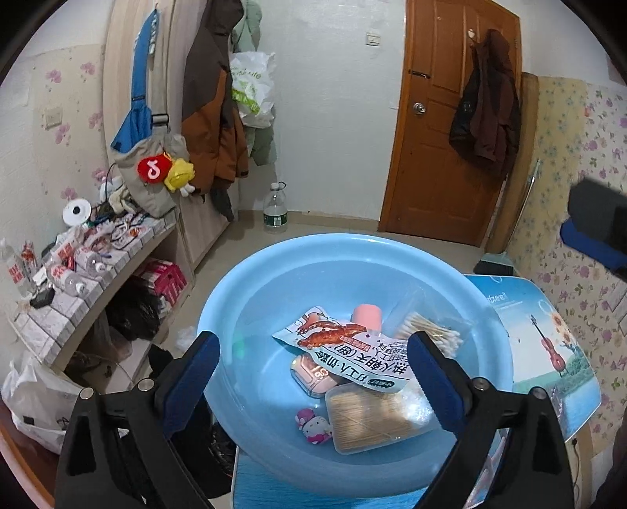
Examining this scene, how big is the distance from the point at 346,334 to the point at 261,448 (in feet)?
0.494

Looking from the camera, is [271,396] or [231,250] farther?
[231,250]

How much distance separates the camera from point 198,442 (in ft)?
1.338

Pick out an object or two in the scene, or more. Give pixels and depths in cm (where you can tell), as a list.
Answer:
- pink rounded case (310,376): 20.4 cm
- small pink rounded block (367,315): 26.2 cm
- tabletop (549,352)
- round light-blue plastic basin (255,274): 22.9 cm

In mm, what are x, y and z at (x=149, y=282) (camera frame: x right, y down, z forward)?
(-651, 71, 802)

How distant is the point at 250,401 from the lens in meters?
0.160

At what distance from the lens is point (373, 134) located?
1301mm

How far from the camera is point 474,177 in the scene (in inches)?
52.73

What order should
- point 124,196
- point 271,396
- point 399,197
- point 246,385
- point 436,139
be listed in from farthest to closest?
point 399,197 > point 436,139 > point 124,196 > point 271,396 > point 246,385

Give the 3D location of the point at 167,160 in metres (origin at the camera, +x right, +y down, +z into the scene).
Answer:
(-0.508, -0.365, 0.670)

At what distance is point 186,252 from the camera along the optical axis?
1.017 meters

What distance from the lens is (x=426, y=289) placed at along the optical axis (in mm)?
249

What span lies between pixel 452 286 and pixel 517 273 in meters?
1.639

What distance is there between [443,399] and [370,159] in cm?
155.1

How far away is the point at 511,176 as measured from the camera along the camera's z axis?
118.5cm

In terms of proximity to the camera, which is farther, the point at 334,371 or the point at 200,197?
the point at 200,197

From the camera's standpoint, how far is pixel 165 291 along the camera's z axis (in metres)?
0.872

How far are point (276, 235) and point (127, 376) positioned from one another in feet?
3.952
